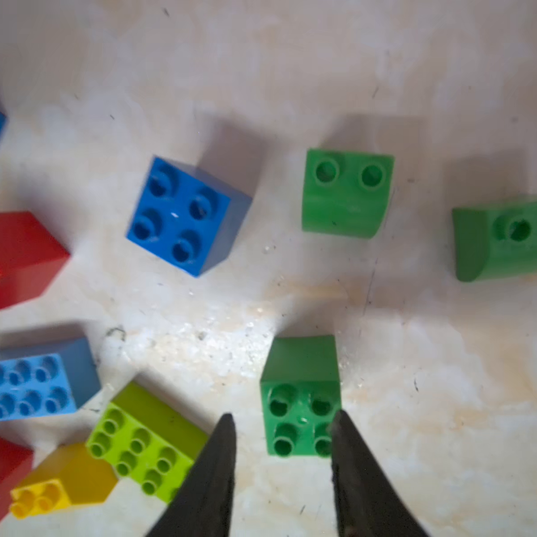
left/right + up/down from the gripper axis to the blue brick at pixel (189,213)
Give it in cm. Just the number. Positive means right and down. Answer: -3.2, -5.5
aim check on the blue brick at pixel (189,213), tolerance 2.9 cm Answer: Nope.
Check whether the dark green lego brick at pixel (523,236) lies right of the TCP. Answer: Yep.
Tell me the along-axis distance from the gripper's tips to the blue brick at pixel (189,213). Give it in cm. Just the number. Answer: 4.0
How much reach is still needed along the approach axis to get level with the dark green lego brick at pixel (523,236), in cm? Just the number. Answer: 3.6
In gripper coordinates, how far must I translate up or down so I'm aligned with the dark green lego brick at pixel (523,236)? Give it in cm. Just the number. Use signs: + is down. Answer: -4.9
